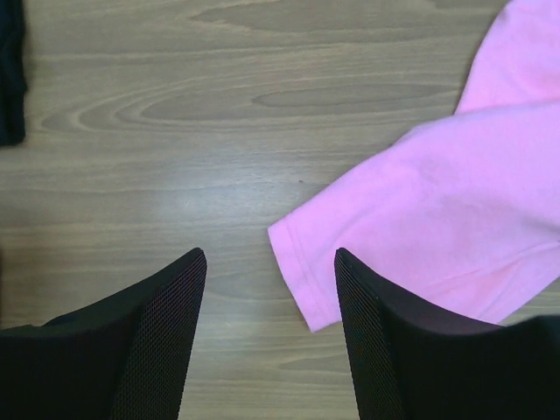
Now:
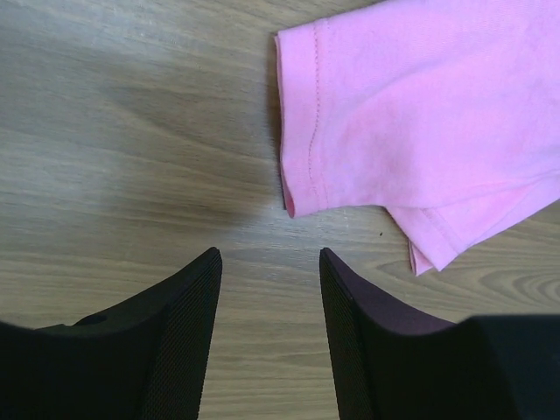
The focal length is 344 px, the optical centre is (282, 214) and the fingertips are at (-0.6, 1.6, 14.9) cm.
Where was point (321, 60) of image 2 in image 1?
[292, 235]
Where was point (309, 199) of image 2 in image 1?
[318, 317]
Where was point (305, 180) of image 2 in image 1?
[312, 305]
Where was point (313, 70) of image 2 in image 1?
[290, 242]
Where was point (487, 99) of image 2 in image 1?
[417, 220]
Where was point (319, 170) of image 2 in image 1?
[320, 296]
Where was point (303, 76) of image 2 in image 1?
[285, 247]
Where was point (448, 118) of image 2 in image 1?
[394, 240]
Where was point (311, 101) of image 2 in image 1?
[293, 259]
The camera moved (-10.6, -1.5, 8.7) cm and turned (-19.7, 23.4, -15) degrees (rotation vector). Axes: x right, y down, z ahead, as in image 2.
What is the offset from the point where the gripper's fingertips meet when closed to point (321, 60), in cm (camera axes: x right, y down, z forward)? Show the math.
Same point in image 1: (292, 235)
Lens distortion: small
With the camera's turn undone = (292, 235) rotated by (19.7, -23.4, 15) degrees = (153, 92)
Parallax in x = 153 - 321 = -168 px
Pixels from centre = 153 - 282 = -129 px
Depth = (focal length * move right - pixels from centre * move ahead) / parallax = (344 * (-10.6) - (-129) * 8.7) / (-168) = (-3646.4 - (-1122.3)) / (-168) = -2524.1 / (-168) = 15.0 cm
Right of the camera = (x - centre x) * depth / focal length = (321 - 282) * 15.0 / 344 = 1.7 cm
Down from the camera = (y - centre y) * depth / focal length = (60 - 214) * 15.0 / 344 = -6.7 cm
From the fingertips = (right, down, depth) - fingertips = (1.7, -6.7, 15.0) - (-0.6, 1.6, 14.9) = (2.3, -8.3, 0.1) cm
Would the fingertips close on that exact spot? no
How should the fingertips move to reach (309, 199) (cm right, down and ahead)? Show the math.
Same point in image 1: (318, 317)
Lens distortion: small
With the camera's turn undone = (318, 317) rotated by (19.7, -23.4, 15) degrees = (163, 184)
Parallax in x = 163 - 309 = -146 px
Pixels from centre = 163 - 282 = -119 px
Depth = (focal length * move right - pixels from centre * move ahead) / parallax = (344 * (-10.6) - (-119) * 8.7) / (-146) = (-3646.4 - (-1035.3)) / (-146) = -2611.1 / (-146) = 17.9 cm
Right of the camera = (x - centre x) * depth / focal length = (309 - 282) * 17.9 / 344 = 1.4 cm
Down from the camera = (y - centre y) * depth / focal length = (199 - 214) * 17.9 / 344 = -0.8 cm
From the fingertips = (right, down, depth) - fingertips = (1.4, -0.8, 17.9) - (-0.6, 1.6, 14.9) = (2.0, -2.4, 3.0) cm
Would the fingertips close on that exact spot? no
